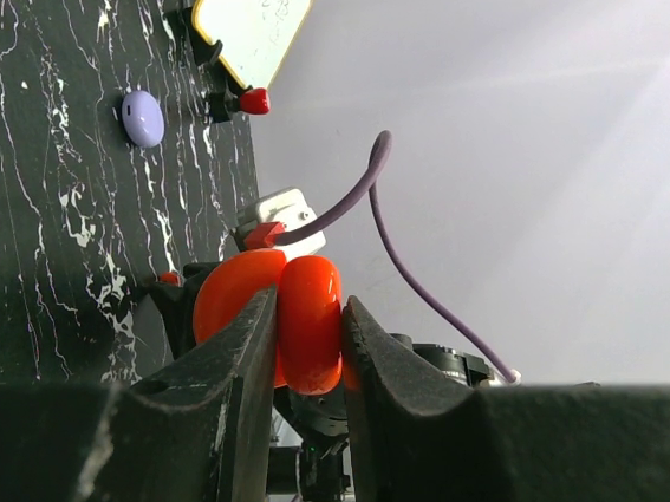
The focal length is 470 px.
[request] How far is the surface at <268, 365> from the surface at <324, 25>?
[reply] Roughly 83.2 centimetres.
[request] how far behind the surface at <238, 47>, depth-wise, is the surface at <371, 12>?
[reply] Roughly 20.2 centimetres.
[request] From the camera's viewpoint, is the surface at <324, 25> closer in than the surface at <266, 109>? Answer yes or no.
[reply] No.
